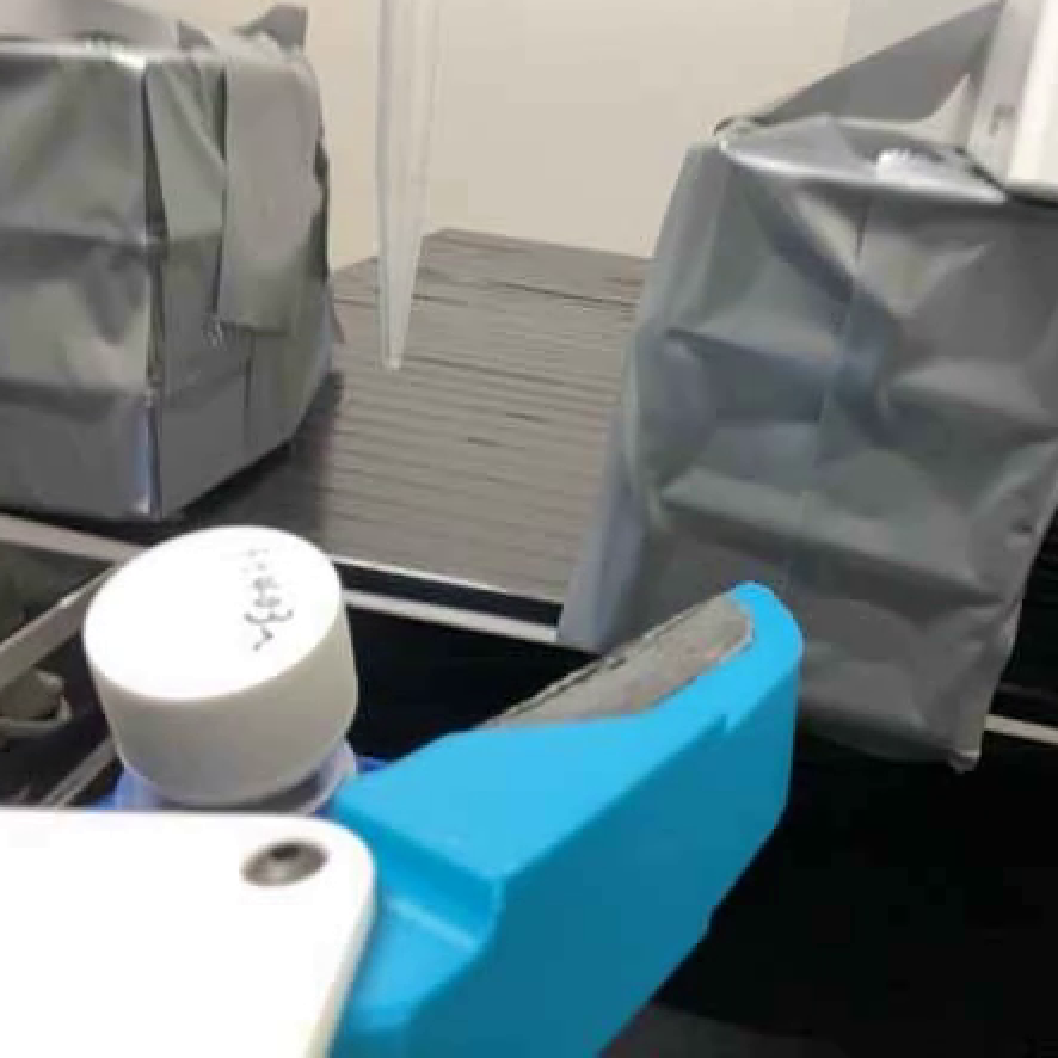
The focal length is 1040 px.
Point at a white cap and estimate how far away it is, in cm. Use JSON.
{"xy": [220, 657], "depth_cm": 16.0}
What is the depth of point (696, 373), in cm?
20.4
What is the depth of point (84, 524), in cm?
27.5
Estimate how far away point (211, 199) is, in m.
0.26
